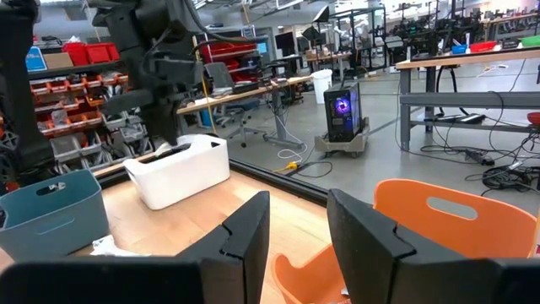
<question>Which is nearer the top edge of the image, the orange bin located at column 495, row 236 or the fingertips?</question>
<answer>The fingertips</answer>
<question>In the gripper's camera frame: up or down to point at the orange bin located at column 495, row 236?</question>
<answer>Down</answer>
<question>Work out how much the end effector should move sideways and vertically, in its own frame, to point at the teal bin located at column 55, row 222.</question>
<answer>13.0 in left, 7.0 in down</answer>
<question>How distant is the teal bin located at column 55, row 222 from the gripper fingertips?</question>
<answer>Approx. 17.6 in</answer>
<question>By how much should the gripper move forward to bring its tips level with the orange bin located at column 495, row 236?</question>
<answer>Approx. 4.4 in</answer>
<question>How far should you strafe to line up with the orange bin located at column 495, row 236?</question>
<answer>7.8 in right</answer>
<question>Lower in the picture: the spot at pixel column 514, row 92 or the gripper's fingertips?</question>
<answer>The gripper's fingertips</answer>
